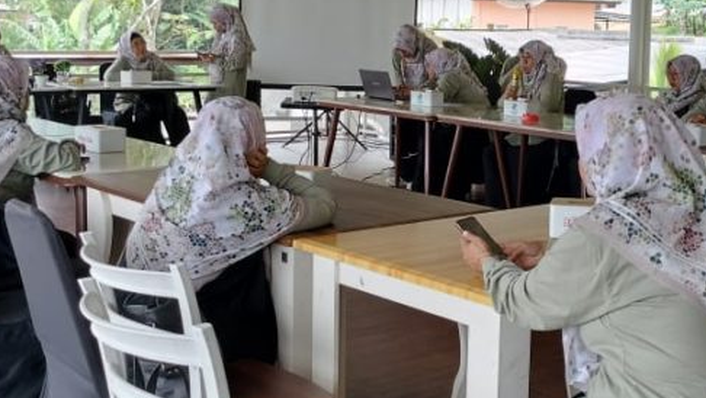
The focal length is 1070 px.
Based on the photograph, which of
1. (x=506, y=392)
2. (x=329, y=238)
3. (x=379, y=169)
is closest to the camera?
(x=506, y=392)

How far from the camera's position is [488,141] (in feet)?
23.0

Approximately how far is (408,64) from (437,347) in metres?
4.45

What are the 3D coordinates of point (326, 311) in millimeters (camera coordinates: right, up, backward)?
(-63, -278, -2699)

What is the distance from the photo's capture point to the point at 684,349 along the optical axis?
1.83 meters

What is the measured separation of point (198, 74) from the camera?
9519 mm

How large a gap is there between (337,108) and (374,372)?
3.93m

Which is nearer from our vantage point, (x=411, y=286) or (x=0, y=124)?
(x=411, y=286)

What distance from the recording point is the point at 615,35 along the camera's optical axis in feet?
39.3

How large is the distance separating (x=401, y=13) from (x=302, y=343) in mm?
7624

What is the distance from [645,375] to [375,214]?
1360mm

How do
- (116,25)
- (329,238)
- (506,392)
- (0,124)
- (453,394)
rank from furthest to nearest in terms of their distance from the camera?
(116,25), (0,124), (453,394), (329,238), (506,392)

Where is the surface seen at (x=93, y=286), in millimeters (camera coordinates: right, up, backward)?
(-519, -176, -2251)

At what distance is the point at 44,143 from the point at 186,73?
5.87 meters

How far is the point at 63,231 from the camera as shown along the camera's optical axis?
417 cm

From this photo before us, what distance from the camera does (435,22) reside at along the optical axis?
46.8 ft

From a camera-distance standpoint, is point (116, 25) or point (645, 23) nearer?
point (645, 23)

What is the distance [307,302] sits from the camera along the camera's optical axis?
9.11ft

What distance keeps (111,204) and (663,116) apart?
2.22 m

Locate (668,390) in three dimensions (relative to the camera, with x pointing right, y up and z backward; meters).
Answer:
(0.55, -0.33, -1.84)

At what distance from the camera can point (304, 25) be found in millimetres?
9997

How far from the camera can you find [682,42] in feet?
33.3
